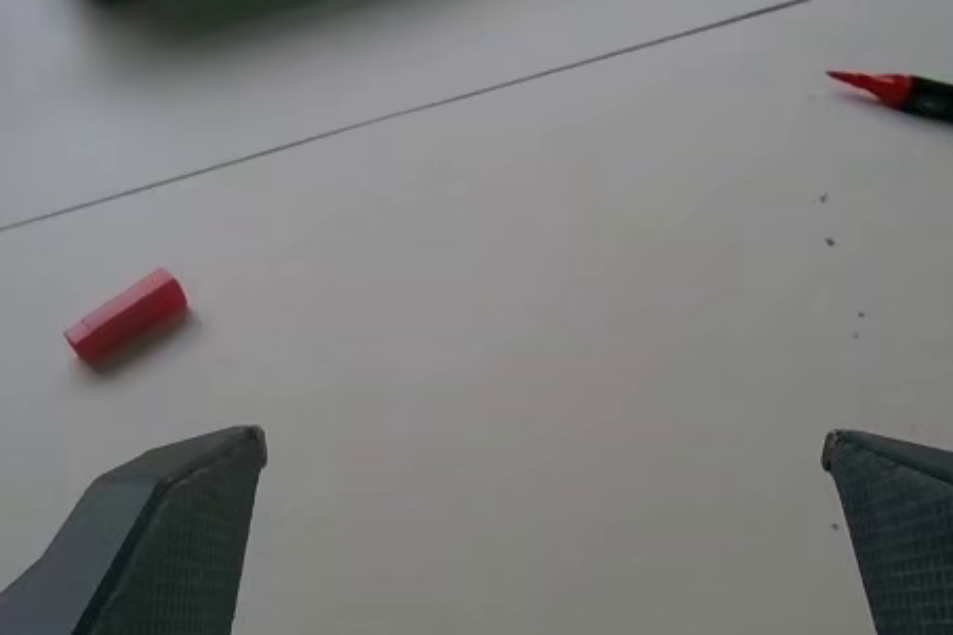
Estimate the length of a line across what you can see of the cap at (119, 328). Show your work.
Actual size ≈ 3.3 cm
Opposite edges: (78, 355), (182, 287)
Apparent size = sqrt((182 - 78)^2 + (355 - 287)^2) = 124 px
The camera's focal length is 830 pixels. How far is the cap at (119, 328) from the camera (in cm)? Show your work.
Distance from the camera = focal length * actual size / apparent size = 830 * 3.3 / 124 = 22.1 cm
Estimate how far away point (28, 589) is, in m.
0.063
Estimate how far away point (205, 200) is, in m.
0.257
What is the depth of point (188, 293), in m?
0.233
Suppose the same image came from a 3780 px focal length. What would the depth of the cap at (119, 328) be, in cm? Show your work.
Distance from the camera = focal length * actual size / apparent size = 3780 * 3.3 / 124 = 100.6 cm
